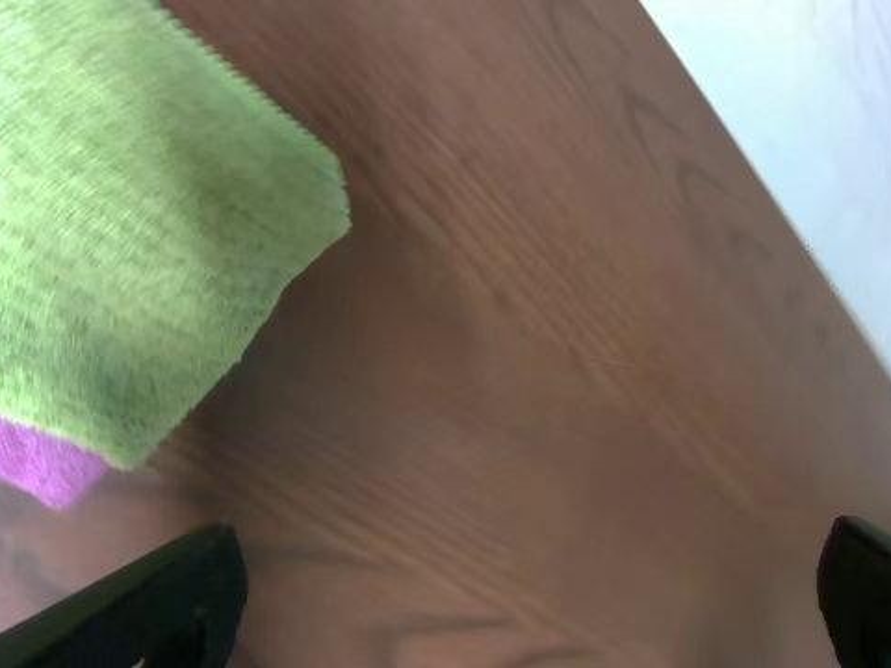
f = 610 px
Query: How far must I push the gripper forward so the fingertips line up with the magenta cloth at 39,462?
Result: ~91 millimeters
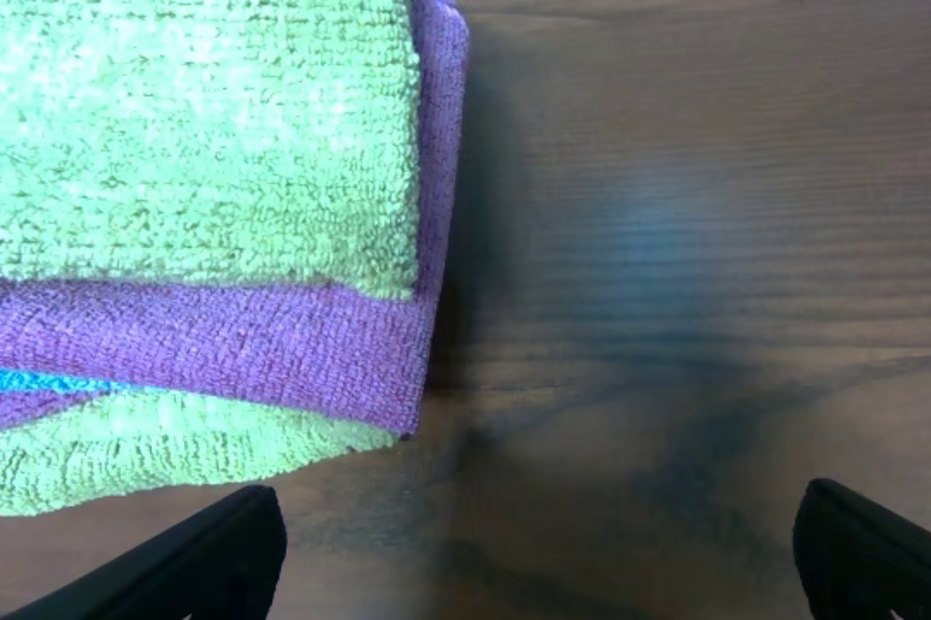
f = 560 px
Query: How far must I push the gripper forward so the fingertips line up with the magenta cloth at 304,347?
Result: ~42 millimeters
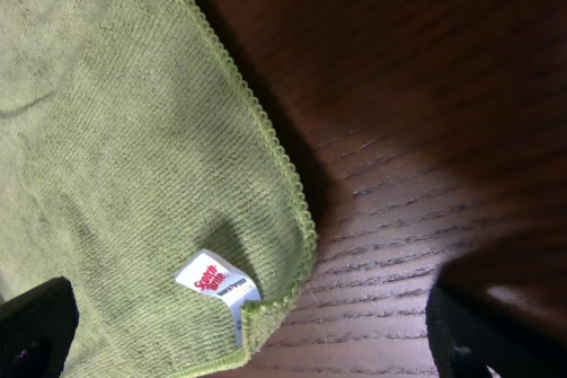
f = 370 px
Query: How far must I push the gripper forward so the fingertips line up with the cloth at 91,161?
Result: ~77 millimeters
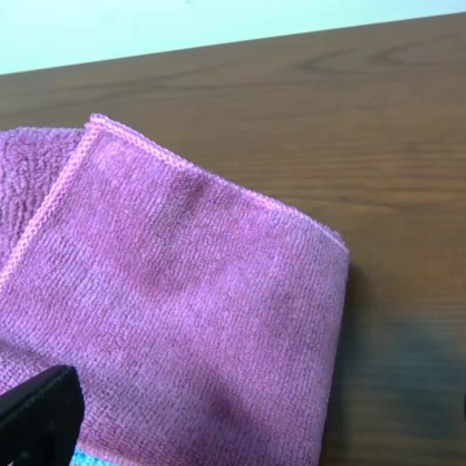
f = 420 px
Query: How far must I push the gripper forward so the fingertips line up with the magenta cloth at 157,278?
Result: ~76 millimeters
